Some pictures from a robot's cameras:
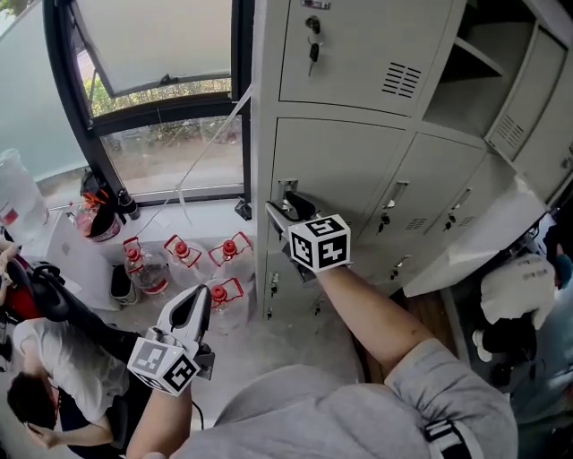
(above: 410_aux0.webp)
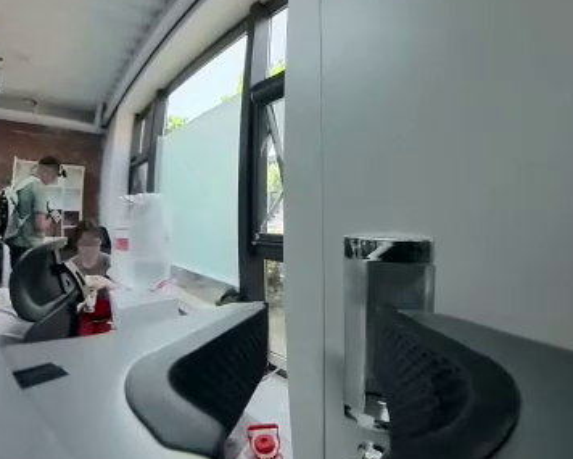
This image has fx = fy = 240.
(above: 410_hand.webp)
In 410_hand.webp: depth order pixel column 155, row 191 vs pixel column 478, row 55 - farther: pixel column 155, row 191
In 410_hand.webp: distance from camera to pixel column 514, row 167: 6.4cm
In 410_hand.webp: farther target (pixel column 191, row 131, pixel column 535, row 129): pixel column 191, row 131
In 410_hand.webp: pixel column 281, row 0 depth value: 111.7cm
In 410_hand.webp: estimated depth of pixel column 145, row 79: 209.3cm
